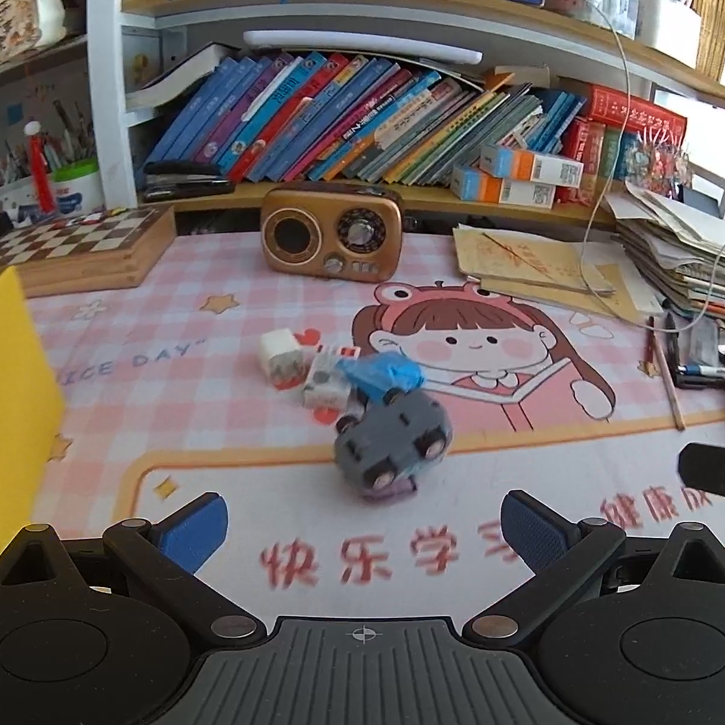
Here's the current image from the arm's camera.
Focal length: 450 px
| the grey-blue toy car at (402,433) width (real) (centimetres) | 6.0 |
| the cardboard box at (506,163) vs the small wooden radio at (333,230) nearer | small wooden radio |
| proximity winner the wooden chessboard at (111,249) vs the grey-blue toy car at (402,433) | grey-blue toy car |
